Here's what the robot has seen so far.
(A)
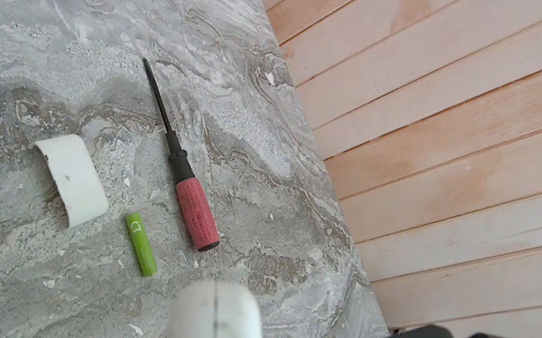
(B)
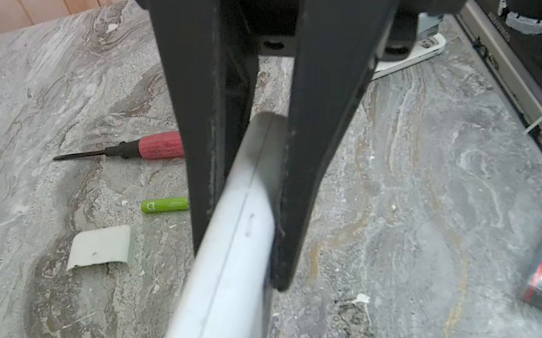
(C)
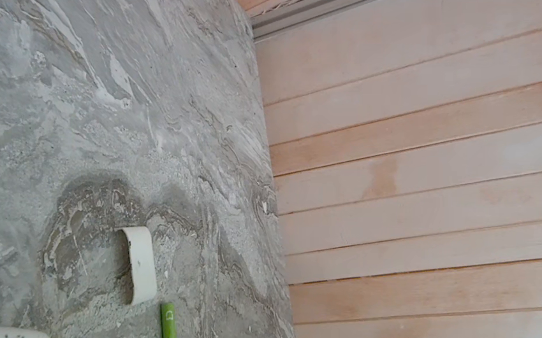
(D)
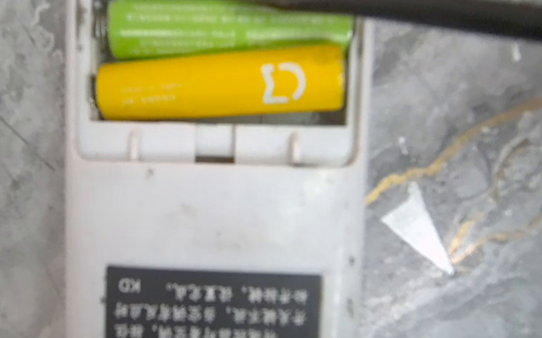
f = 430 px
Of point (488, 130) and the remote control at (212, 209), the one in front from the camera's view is the remote control at (212, 209).
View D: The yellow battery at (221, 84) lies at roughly 0.07 m from the camera.
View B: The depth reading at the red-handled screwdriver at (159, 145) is 0.39 m.
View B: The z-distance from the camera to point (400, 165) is 0.36 m.
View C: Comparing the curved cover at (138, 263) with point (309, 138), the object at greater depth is point (309, 138).
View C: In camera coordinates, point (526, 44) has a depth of 0.72 m.
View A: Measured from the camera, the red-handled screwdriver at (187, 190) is 0.34 m away.
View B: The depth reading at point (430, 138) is 0.37 m.
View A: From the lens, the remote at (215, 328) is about 0.08 m away.
